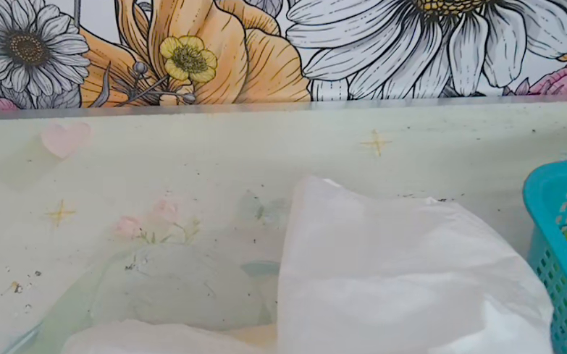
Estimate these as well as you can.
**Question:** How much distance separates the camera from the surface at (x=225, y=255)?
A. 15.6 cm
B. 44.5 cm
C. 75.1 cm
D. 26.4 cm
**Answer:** B. 44.5 cm

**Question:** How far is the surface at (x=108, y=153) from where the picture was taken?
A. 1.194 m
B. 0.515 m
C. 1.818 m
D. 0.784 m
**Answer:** B. 0.515 m

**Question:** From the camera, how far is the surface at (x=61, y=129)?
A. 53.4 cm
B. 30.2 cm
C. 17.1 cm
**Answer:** A. 53.4 cm

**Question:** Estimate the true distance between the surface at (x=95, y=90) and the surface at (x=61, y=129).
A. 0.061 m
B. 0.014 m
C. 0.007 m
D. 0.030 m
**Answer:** A. 0.061 m

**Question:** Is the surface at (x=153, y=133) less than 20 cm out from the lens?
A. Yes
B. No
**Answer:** B. No

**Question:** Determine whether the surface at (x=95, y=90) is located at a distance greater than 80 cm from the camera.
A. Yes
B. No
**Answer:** B. No

